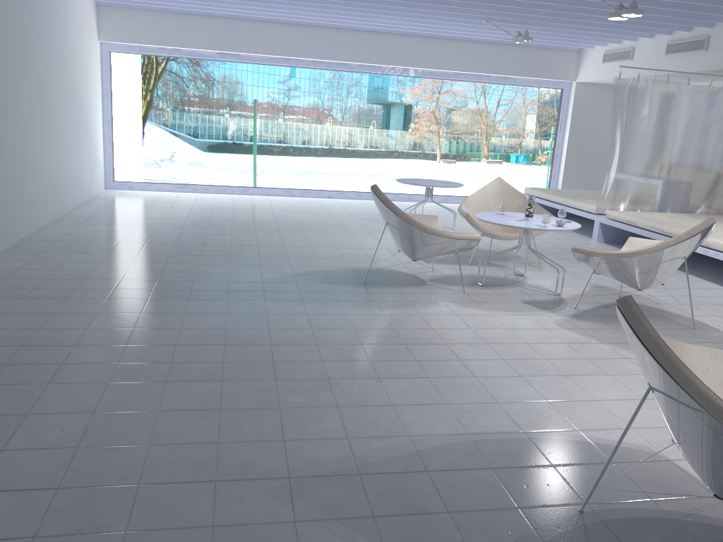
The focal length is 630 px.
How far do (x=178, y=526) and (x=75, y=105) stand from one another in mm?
6616

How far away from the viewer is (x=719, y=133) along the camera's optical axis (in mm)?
7319

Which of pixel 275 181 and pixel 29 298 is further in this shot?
pixel 275 181

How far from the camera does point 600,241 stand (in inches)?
287

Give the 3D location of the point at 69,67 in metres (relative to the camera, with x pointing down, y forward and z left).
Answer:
(-2.27, 6.99, 3.26)

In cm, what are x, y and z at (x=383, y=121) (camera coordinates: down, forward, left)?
(-265, 1112, -39)

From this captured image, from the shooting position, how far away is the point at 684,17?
6492 millimetres

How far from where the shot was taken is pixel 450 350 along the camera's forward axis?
3.51 m

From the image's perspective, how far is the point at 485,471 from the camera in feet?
7.57

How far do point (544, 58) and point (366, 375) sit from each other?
26.2 feet

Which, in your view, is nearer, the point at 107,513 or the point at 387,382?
the point at 107,513

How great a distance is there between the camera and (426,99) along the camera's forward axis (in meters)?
11.2

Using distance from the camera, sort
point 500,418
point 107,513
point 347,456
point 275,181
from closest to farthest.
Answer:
point 107,513 < point 347,456 < point 500,418 < point 275,181

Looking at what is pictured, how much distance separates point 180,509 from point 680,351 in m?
1.84

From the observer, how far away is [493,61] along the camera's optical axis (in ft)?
30.9

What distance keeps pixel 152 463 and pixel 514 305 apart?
2944 mm

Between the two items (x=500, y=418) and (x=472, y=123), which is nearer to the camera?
(x=500, y=418)

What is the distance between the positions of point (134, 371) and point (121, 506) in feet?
3.53

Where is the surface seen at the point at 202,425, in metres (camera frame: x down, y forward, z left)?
(0.62, 2.49, 0.63)

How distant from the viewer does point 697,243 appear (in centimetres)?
414

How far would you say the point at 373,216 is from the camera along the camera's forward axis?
816 centimetres

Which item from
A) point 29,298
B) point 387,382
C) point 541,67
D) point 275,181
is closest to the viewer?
point 387,382

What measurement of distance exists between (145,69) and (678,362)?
33.3 ft
